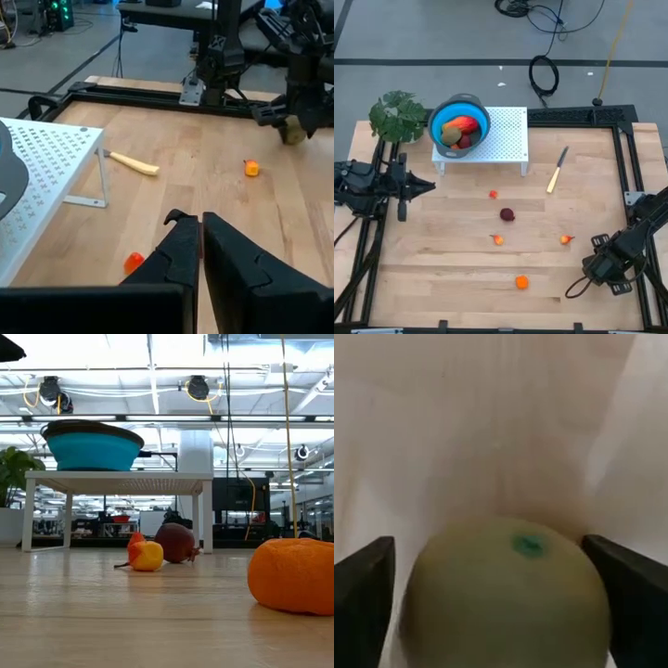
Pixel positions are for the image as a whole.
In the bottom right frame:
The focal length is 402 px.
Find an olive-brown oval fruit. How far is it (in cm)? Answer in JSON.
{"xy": [502, 611], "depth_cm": 7.9}
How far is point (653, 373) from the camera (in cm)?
8.8
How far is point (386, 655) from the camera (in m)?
0.15
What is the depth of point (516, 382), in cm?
9.7
